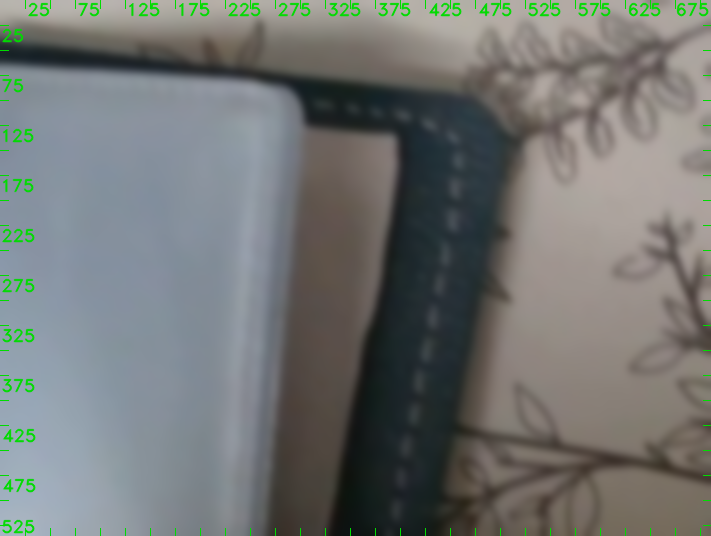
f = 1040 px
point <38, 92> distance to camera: 98 millimeters.
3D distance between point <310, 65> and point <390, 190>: 17 millimeters.
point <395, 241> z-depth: 97 millimeters.
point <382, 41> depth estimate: 103 millimeters.
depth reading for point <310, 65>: 105 millimeters.
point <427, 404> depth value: 96 millimeters.
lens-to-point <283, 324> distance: 91 millimeters.
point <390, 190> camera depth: 98 millimeters.
